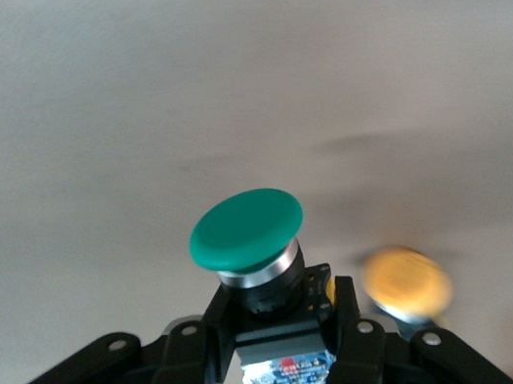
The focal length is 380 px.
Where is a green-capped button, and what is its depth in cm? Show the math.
Position in the image: (251, 227)
Opposite edges: (192, 256), (298, 203)
Span in pixels = sqrt((298 - 192)^2 + (256 - 203)^2) = 119 px
True span: about 3.6 cm
Distance = focal length * true span / span in pixels = 380 * 3.6 / 119 = 11.5 cm
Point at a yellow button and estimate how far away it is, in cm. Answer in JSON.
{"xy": [407, 285], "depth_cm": 18.9}
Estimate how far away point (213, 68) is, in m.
0.17
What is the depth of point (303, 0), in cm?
15.3
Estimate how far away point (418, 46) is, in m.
0.16
